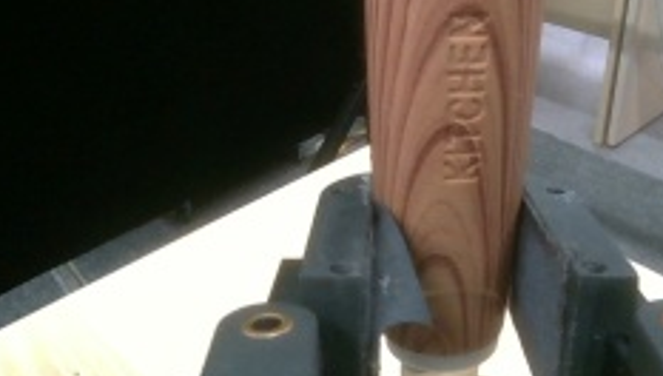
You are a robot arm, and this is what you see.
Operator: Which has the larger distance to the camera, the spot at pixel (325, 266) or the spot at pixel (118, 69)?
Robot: spot at pixel (118, 69)
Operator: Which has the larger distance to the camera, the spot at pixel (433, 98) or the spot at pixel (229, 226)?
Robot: spot at pixel (229, 226)
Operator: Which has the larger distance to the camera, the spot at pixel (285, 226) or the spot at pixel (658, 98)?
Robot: spot at pixel (658, 98)
